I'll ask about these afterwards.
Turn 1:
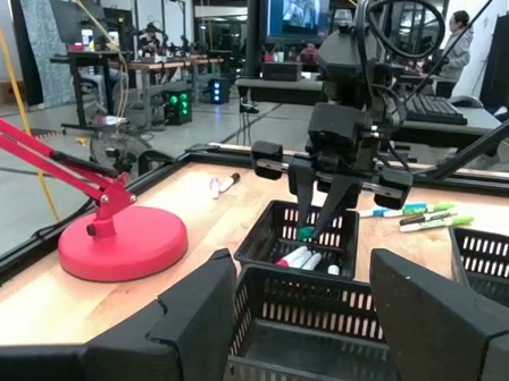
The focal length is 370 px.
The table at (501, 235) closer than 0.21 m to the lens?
No
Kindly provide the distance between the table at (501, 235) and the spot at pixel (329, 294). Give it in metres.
Close to 0.231 m.
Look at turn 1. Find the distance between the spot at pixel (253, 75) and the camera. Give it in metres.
About 1.132 m.
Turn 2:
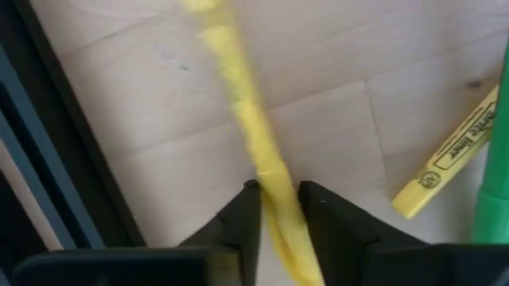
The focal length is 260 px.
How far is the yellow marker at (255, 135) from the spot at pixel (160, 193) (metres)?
It's about 0.052 m.
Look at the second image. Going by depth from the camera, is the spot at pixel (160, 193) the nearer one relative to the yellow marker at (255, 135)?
No
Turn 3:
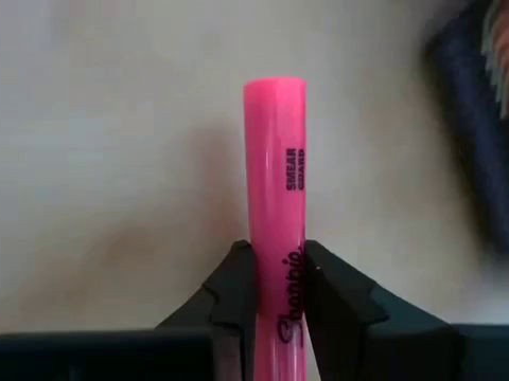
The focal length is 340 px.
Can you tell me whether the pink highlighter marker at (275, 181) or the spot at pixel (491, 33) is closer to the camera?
The pink highlighter marker at (275, 181), I think.
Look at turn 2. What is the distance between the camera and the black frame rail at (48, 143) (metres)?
Looks like 0.093 m.
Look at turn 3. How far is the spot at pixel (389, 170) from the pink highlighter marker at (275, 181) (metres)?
About 0.075 m.
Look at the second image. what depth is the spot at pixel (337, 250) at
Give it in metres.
0.072 m or so.
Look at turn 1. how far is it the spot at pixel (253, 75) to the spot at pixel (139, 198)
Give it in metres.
I'd say 0.663 m.
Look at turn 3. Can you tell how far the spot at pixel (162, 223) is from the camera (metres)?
It's 0.104 m away.
